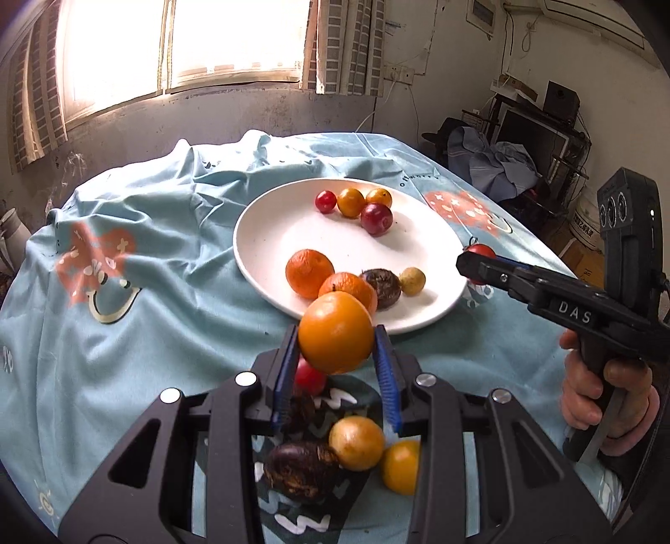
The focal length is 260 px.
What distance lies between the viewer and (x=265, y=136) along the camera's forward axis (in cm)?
54.4

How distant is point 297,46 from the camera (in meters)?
0.746

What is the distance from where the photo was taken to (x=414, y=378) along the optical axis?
79 millimetres

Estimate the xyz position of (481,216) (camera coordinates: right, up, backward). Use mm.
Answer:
(248, 83, -382)

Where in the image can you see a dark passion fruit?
(382, 286)

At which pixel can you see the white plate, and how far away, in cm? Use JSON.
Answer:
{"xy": [272, 234], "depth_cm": 29.4}

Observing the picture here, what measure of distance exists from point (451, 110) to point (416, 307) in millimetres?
1410

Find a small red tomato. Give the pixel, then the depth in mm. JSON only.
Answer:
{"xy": [310, 377], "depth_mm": 162}

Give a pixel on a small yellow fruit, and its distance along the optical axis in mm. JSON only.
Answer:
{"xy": [413, 280], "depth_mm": 238}

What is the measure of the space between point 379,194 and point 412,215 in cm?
5.9

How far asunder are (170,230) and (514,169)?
1210 mm

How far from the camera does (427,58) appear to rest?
0.928 metres

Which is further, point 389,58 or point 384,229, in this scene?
point 389,58

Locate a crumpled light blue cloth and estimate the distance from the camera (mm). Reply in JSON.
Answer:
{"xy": [126, 327], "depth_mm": 181}

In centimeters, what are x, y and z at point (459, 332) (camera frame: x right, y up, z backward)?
(12.1, -6.5, -22.3)

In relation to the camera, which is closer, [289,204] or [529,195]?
[289,204]

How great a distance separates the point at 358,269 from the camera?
0.272m

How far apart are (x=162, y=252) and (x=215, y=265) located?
0.080 m

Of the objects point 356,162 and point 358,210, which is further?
point 356,162

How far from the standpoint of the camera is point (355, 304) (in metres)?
0.116

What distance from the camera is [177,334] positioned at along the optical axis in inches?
6.91

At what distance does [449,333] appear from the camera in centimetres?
22.1
